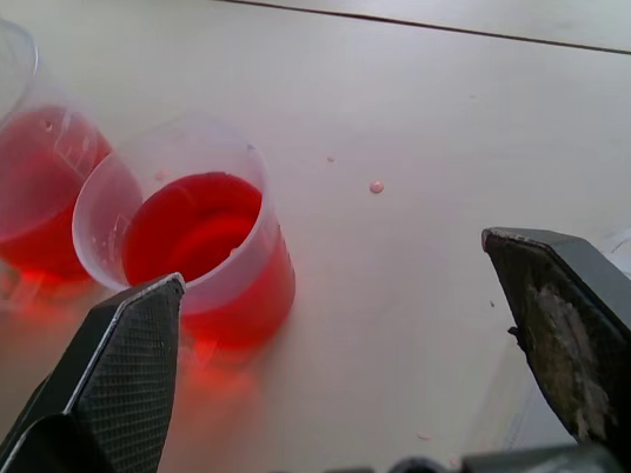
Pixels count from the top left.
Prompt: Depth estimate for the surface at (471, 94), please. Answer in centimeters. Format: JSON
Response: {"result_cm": 29.1}

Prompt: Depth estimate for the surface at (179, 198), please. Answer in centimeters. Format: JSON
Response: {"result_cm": 20.3}

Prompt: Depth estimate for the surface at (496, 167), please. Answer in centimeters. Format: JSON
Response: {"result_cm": 26.2}

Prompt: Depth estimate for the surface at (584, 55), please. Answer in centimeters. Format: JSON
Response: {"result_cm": 30.2}

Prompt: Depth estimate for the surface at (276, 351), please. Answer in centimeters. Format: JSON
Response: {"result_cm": 21.9}

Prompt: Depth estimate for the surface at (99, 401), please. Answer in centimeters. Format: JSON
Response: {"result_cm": 6.3}

